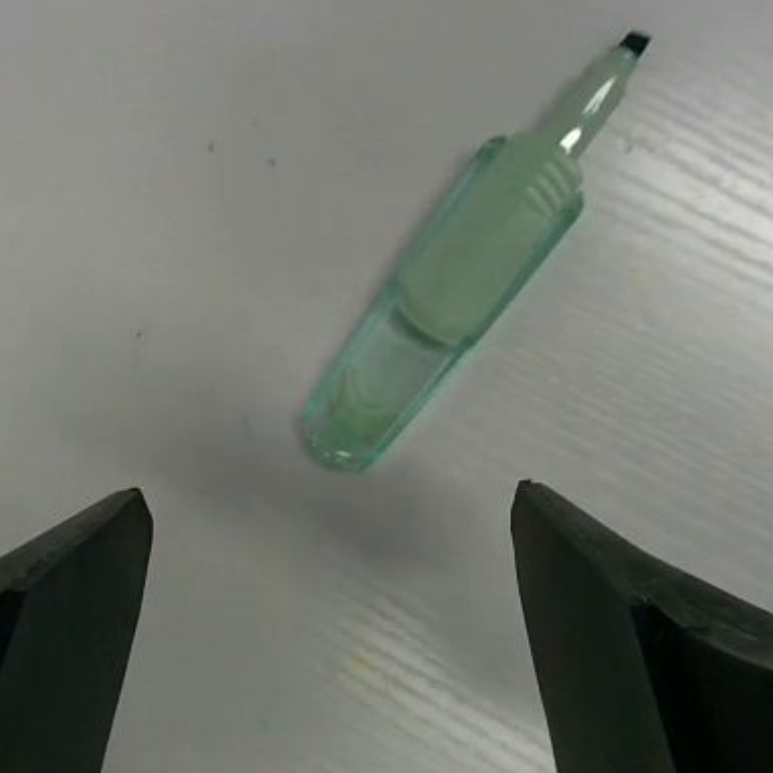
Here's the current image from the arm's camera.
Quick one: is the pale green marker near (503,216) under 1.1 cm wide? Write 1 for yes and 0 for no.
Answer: 0
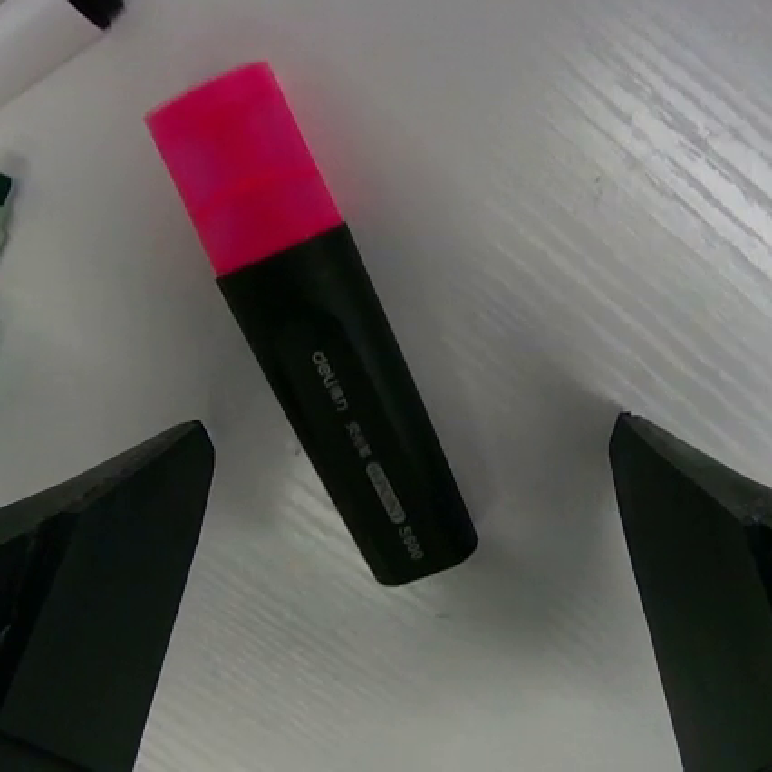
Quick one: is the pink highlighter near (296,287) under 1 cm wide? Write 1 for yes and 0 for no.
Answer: 0
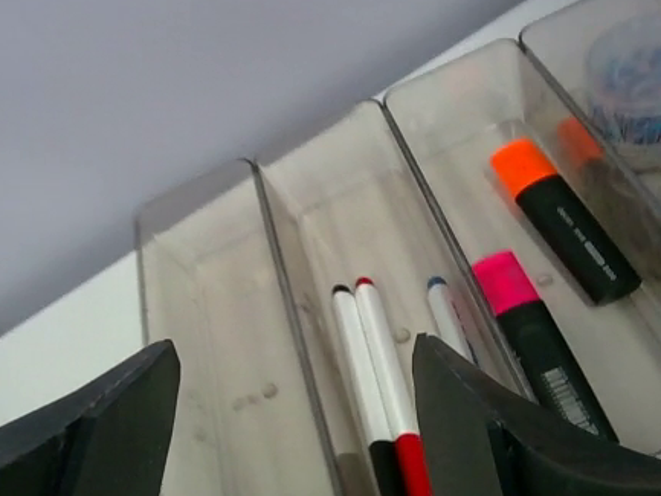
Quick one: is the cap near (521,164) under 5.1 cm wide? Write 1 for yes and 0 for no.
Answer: 1
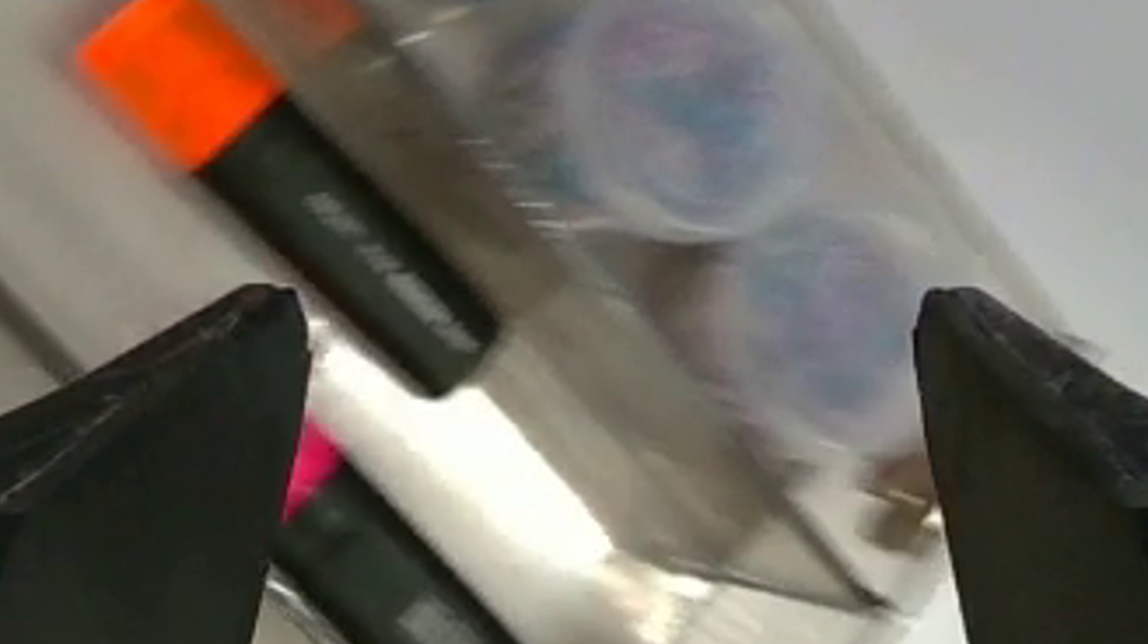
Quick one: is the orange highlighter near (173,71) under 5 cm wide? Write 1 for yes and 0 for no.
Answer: 1
